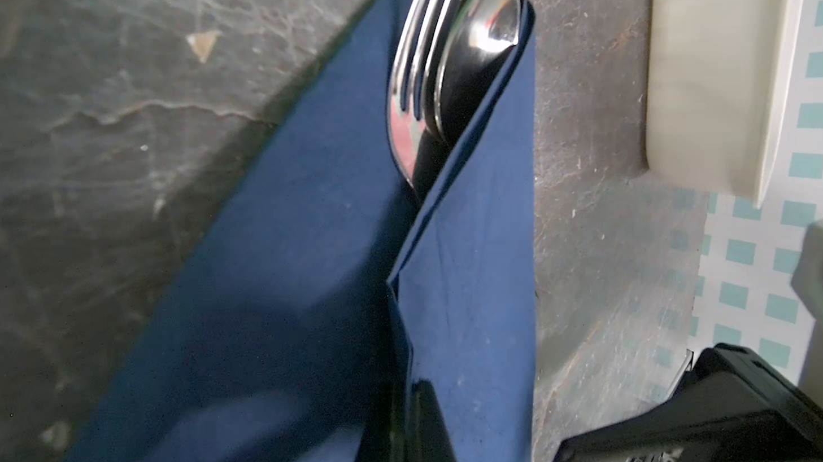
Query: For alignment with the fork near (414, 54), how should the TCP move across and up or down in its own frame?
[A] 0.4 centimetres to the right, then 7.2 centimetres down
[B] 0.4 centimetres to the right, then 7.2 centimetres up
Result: B
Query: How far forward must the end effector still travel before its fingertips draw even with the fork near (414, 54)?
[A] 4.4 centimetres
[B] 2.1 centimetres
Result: A
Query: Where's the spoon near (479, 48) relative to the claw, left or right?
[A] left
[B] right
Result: B
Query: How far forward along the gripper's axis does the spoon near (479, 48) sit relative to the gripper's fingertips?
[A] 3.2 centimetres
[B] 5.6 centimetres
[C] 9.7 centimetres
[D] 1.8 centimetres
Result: B
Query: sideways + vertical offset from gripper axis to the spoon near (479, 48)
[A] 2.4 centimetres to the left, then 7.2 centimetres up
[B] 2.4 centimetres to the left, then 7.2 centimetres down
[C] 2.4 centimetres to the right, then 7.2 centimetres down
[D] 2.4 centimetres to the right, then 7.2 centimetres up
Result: D
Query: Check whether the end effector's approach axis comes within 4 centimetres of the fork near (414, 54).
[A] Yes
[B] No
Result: B
